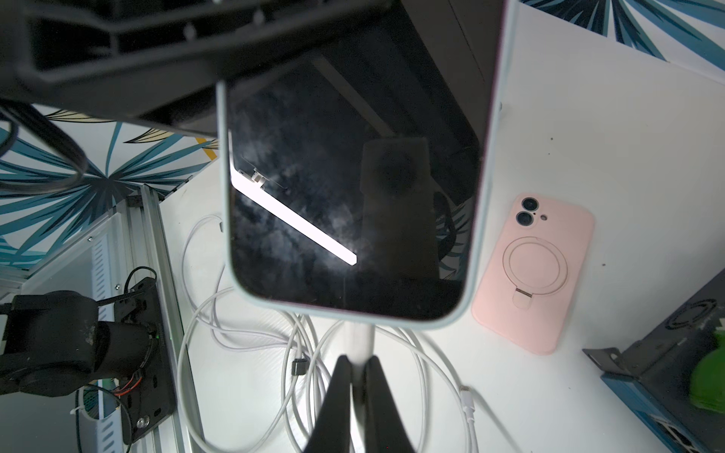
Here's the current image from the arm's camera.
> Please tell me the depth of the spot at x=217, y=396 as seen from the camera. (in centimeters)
roughly 31.7 cm
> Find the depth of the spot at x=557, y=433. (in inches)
roughly 8.7 in
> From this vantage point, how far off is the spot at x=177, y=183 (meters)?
roughly 0.565 m
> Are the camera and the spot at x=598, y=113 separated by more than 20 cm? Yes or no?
yes
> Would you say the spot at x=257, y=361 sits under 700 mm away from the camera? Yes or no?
yes
